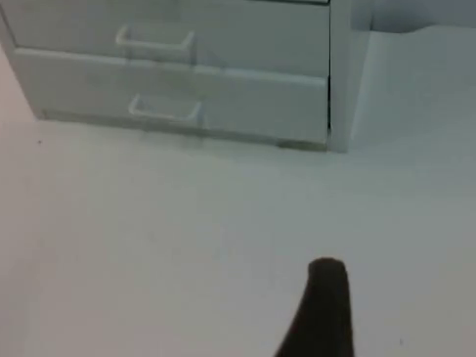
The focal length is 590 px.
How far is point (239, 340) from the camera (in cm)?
46.4
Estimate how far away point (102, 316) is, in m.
0.486
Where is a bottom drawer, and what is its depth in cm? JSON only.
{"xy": [282, 107], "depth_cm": 57.4}
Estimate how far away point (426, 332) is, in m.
0.462
